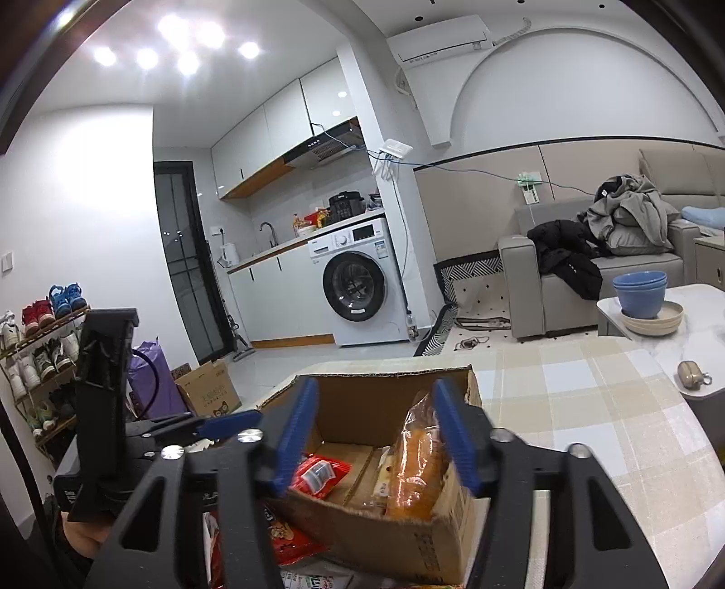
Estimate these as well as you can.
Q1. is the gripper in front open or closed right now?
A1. open

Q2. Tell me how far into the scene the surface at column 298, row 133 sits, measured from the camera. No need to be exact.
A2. About 2.4m.

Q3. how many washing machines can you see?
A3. There is one washing machine.

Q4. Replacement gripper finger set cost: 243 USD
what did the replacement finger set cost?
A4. The replacement gripper finger set cost 243 USD.

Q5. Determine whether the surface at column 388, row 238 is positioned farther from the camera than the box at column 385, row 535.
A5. Yes.

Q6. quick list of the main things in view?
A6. cardboard boxes, packaged snacks, table, washing machine, sofa, shoe rack, blue bowls, air conditioner

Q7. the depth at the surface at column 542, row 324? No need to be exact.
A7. About 1.6m.

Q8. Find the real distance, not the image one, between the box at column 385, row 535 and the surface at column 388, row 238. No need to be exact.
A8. About 2.1m.

